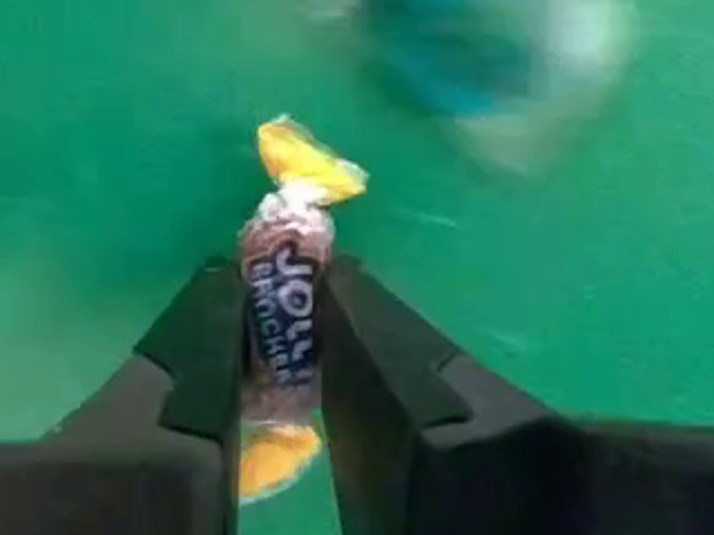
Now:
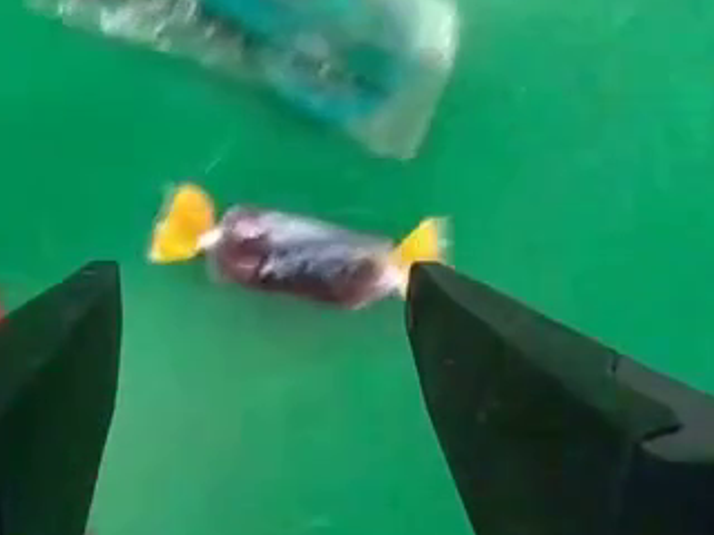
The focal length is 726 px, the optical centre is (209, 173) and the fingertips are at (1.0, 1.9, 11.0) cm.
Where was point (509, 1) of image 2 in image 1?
[679, 26]
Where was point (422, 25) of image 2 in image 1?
[592, 30]
